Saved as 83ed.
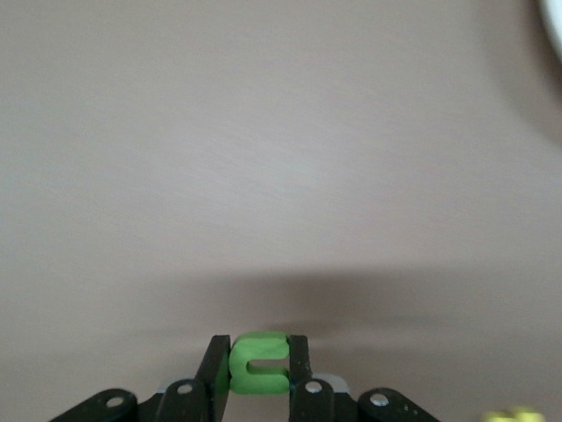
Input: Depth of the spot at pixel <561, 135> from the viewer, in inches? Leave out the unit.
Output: 8.5
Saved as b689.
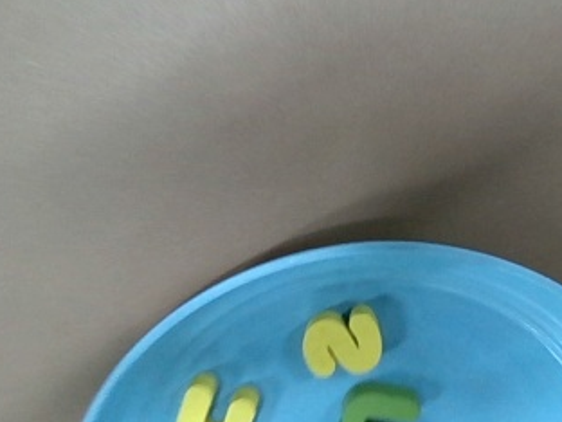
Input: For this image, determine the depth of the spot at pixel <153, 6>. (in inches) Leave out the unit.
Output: 8.0
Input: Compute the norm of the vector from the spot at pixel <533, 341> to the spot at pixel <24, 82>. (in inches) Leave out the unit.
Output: 6.9
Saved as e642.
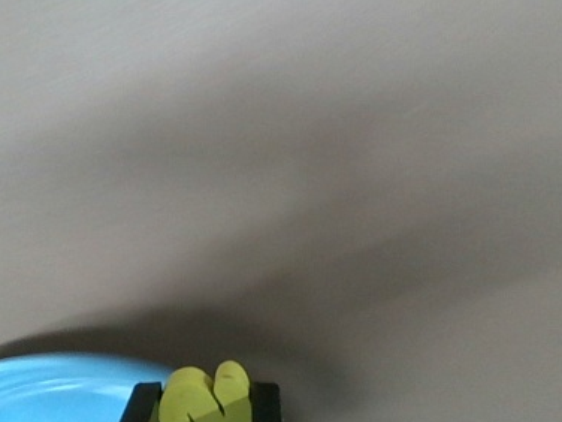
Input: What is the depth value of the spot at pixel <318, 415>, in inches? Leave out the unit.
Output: 9.2
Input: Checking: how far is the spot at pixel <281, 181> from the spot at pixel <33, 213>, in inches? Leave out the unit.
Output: 3.5
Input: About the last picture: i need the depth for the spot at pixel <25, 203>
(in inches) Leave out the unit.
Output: 7.9
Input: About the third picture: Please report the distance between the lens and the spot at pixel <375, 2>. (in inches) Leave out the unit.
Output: 7.6
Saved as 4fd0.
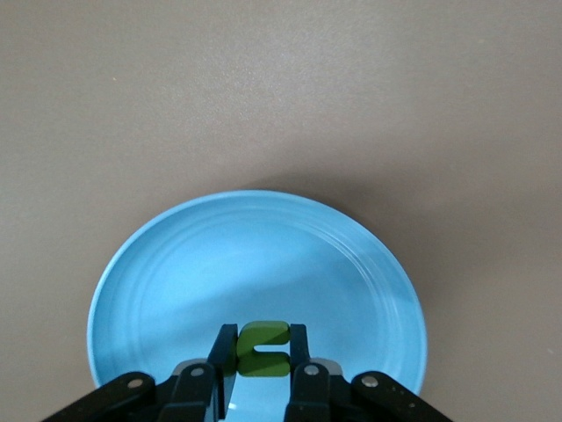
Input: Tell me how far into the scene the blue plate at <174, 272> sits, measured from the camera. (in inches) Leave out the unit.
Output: 8.2
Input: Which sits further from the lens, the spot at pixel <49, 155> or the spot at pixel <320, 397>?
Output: spot at pixel <49, 155>
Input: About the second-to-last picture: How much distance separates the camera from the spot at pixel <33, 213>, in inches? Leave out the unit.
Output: 8.0
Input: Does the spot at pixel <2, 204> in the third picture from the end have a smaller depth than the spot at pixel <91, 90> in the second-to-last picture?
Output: No.
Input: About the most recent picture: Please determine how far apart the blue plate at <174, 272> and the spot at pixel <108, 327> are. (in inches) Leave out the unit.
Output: 2.1
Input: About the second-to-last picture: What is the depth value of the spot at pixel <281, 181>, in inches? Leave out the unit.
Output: 8.2
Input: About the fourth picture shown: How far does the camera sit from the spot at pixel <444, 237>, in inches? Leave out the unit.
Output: 8.2
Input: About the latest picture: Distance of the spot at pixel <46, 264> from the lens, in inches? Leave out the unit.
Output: 8.5
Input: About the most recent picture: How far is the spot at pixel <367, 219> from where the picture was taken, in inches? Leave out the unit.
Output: 8.2
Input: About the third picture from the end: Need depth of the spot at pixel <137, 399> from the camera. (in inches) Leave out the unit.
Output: 8.8
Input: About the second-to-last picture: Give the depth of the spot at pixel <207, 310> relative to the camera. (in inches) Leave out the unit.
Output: 8.6
